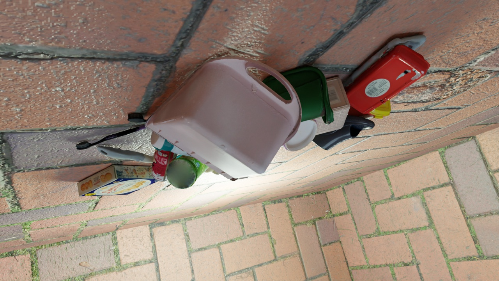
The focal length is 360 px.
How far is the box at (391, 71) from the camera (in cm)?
73.1
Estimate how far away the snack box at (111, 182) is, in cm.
108.7
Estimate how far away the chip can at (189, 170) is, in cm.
88.9
